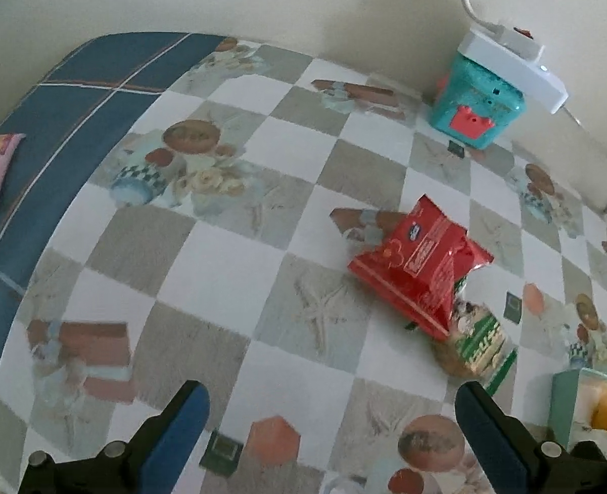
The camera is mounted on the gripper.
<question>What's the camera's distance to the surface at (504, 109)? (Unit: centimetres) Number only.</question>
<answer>23.2</answer>
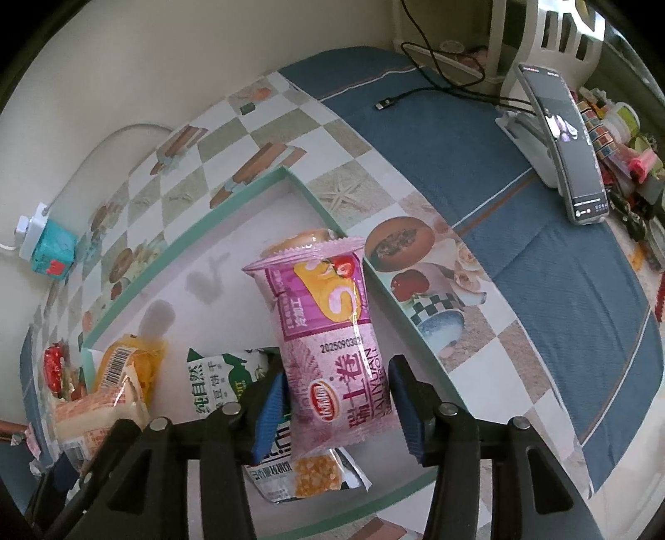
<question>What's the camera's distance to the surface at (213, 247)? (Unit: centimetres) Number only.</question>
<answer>19.7</answer>
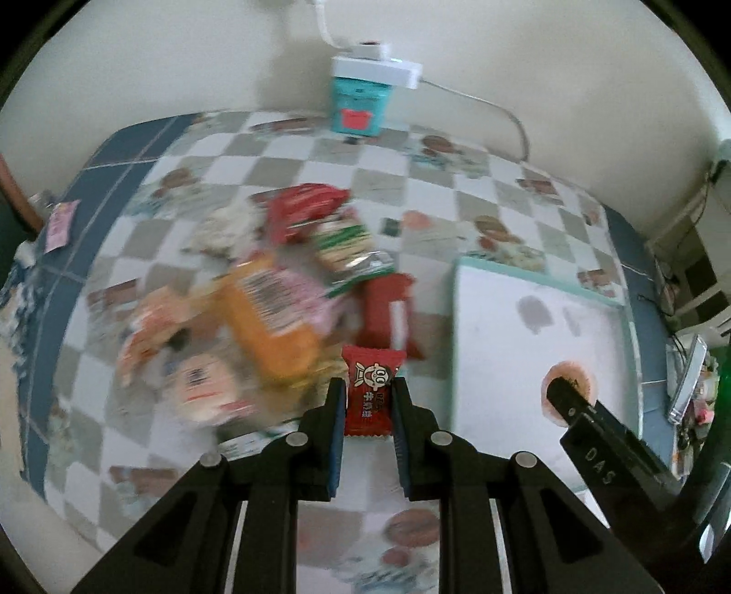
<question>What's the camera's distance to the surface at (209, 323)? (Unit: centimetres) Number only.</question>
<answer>22.7</answer>
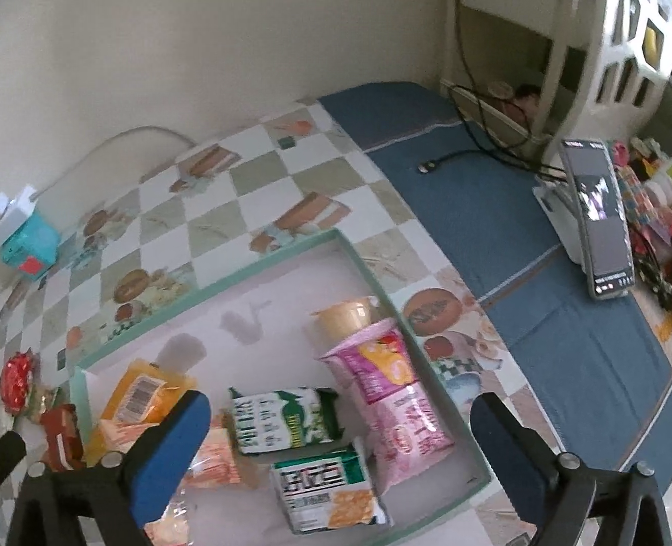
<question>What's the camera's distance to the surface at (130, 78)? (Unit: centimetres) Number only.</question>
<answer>28.6</answer>
